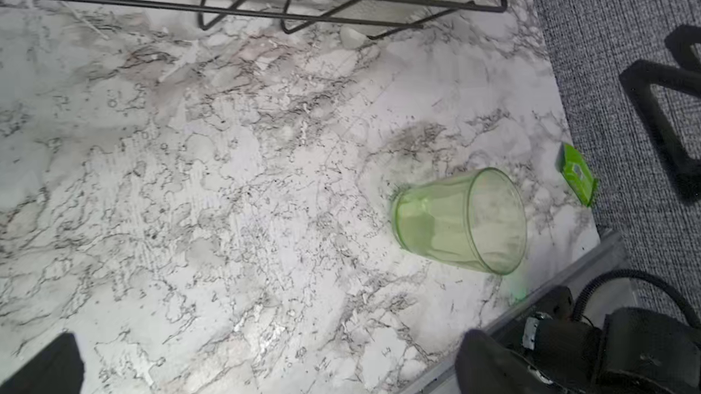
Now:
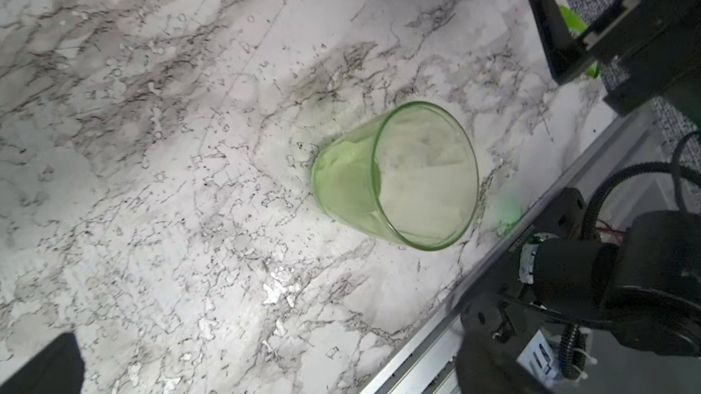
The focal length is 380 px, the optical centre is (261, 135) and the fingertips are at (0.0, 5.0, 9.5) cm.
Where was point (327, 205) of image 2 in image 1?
[401, 233]
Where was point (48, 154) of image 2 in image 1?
[237, 129]
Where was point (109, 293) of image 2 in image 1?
[253, 243]
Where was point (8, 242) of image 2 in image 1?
[201, 181]
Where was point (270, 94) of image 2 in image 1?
[375, 139]
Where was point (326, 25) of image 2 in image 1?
[416, 103]
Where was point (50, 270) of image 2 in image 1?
[221, 212]
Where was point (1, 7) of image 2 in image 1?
[230, 22]
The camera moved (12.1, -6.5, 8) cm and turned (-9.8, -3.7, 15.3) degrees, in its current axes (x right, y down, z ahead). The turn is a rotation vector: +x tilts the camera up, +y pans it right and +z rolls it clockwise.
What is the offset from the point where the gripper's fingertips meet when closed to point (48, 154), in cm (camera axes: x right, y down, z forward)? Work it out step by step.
Same point in image 1: (237, 129)
Lens distortion: small
Corrected for the turn = (237, 129) rotated by (9.8, 3.7, -15.3) degrees = (252, 67)
Shift in x = 252 - 48 = 204 px
Pixels from centre = 252 - 261 = -9 px
Depth = (focal length × move right - pixels from centre × move ahead) / shift = (380 × 12.1 - (-9) × 8) / 204 = (4598 - (-72)) / 204 = 4670 / 204 = 22.9 cm
Right of the camera ≈ -12.9 cm
Down from the camera ≈ 1.0 cm
Offset = (right, down, depth) - fingertips = (-12.9, 1.0, 22.9) - (0.0, 5.0, 9.5) = (-12.9, -4.0, 13.4) cm
Is that point where the fingertips would close? no
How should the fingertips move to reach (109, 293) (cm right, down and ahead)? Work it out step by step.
Same point in image 1: (253, 243)
Lens distortion: small
Corrected for the turn = (253, 243) rotated by (9.8, 3.7, -15.3) degrees = (297, 171)
Shift in x = 297 - 109 = 188 px
Pixels from centre = 297 - 261 = 36 px
Depth = (focal length × move right - pixels from centre × move ahead) / shift = (380 × 12.1 - 36 × 8) / 188 = (4598 - 288) / 188 = 4310 / 188 = 22.9 cm
Right of the camera ≈ -9.2 cm
Down from the camera ≈ 8.9 cm
Offset = (right, down, depth) - fingertips = (-9.2, 8.9, 22.9) - (0.0, 5.0, 9.5) = (-9.2, 3.9, 13.4) cm
Is that point where the fingertips would close? no
